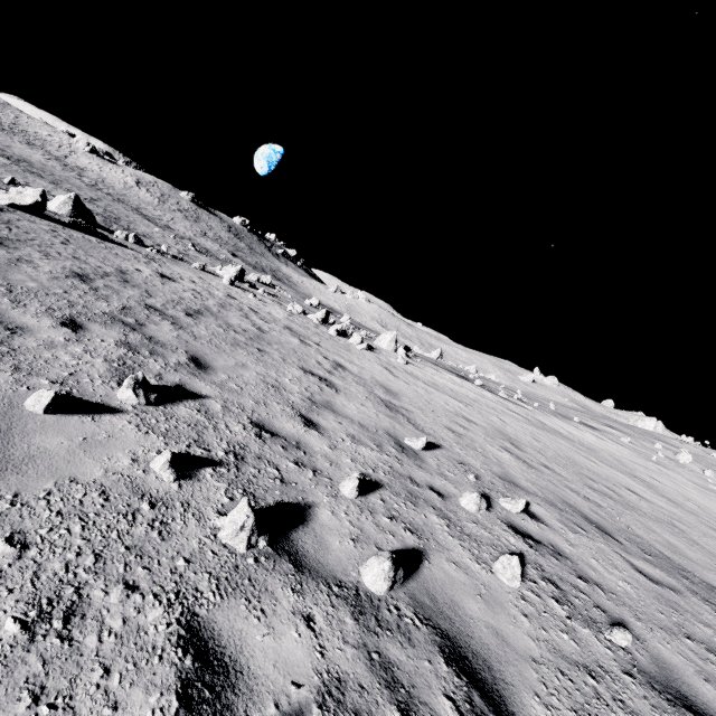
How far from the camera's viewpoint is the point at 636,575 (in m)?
5.64

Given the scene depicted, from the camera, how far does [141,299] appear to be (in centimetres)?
929

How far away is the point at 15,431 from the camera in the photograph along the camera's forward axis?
10.1ft

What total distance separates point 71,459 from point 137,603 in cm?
153

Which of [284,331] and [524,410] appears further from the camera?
[524,410]

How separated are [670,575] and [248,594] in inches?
299

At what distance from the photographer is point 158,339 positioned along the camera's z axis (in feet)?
22.5

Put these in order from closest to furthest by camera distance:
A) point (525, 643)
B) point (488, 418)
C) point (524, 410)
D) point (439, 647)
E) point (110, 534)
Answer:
1. point (110, 534)
2. point (439, 647)
3. point (525, 643)
4. point (488, 418)
5. point (524, 410)

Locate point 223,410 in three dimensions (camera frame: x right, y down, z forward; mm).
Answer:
(-1937, 748, 5145)

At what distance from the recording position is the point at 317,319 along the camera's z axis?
2066 cm

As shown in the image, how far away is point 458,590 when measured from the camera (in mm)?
3543

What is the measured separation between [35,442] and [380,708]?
3.33m

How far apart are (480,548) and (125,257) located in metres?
16.6

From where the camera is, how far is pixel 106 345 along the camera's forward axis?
559 cm

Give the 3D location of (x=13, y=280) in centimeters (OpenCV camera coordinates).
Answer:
(-635, -144, 661)

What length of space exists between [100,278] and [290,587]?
1013 cm

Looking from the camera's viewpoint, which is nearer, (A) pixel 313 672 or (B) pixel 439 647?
(A) pixel 313 672

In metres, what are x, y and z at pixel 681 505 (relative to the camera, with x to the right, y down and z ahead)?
(10.84, 4.92, 11.98)

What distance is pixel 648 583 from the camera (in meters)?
5.56

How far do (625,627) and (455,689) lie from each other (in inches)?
120

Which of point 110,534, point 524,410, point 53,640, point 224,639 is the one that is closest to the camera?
point 53,640

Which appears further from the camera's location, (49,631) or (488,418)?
(488,418)

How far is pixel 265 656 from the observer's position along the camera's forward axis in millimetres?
2193
